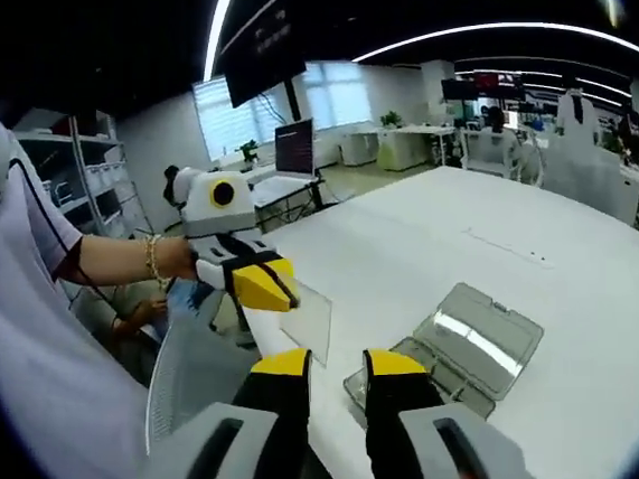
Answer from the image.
The z-distance from the camera to the white table at [490, 229] is 1.8 feet.
Between pixel [321, 90] and pixel [472, 296], the one that lies farther from the camera is pixel [321, 90].
Of pixel [159, 228] and pixel [417, 350], the one with the larger depth is pixel [159, 228].
Measured from the camera, the farther of pixel [448, 335] and pixel [234, 168] is pixel [234, 168].
Pixel [328, 116] appears at a camera distance of 14.9 feet.
